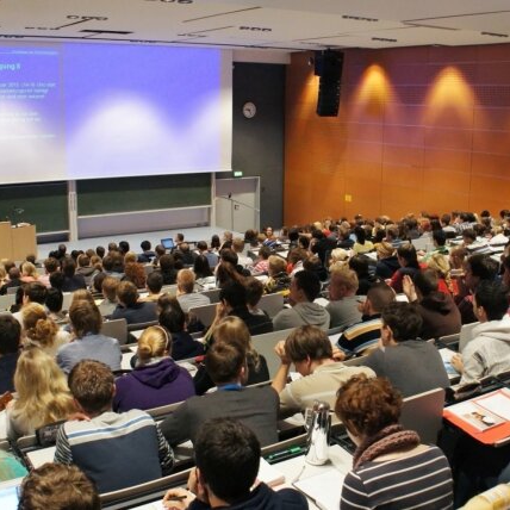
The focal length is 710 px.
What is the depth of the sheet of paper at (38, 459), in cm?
313.5
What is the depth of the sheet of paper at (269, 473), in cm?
283.8
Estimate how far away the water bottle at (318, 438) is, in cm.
306.2
